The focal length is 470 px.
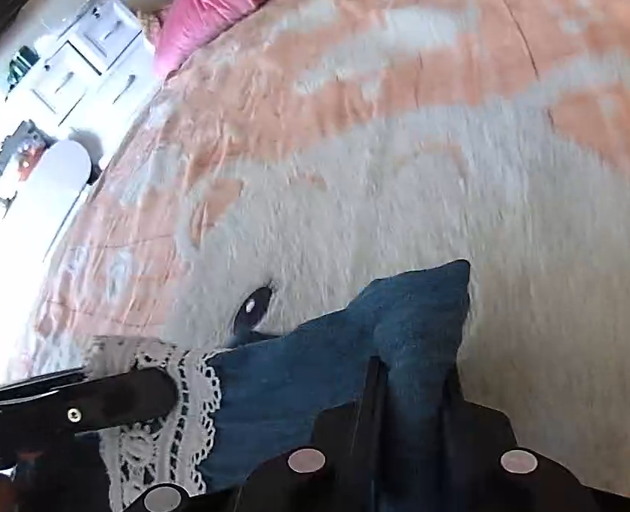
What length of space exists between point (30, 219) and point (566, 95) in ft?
4.816

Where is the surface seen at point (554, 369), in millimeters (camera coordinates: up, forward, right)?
(-36, 128, 74)

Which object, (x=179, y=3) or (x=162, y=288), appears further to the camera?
(x=179, y=3)

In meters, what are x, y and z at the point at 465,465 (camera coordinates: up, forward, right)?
(-0.037, 0.073, 0.025)

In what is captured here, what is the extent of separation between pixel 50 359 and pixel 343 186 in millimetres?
399

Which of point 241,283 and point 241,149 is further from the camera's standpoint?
point 241,149

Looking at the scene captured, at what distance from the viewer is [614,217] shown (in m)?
0.141

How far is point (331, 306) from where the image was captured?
215 millimetres

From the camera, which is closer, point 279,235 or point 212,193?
point 279,235

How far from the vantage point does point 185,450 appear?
16.4cm

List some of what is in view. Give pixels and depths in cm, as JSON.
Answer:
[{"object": "bear blanket", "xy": [559, 204], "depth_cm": 16.0}]

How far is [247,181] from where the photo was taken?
1.134 ft

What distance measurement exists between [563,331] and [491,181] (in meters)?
0.082

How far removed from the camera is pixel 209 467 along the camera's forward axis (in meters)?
0.158

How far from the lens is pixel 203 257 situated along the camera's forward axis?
32.6cm

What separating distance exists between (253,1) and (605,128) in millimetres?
749

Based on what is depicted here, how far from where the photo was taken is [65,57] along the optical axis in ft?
4.391

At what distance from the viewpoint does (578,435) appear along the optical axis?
11.2cm
